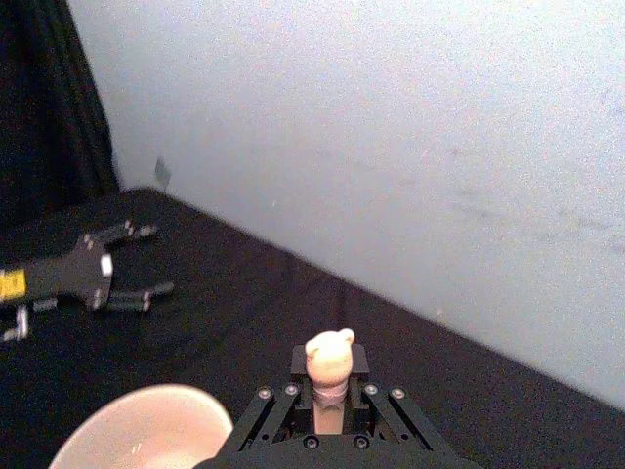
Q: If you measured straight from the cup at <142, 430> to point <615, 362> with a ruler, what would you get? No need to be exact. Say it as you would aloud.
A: Forty-five centimetres
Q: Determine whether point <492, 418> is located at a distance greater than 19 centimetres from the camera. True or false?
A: True
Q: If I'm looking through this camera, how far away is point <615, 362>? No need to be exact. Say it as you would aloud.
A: Thirty-seven centimetres
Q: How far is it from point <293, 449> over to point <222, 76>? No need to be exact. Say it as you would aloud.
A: Fifty-seven centimetres
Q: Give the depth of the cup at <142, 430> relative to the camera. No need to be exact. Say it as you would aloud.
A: Thirty-two centimetres
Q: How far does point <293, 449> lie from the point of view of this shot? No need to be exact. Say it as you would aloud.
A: Ten centimetres
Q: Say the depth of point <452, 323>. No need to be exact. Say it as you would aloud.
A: Forty-eight centimetres
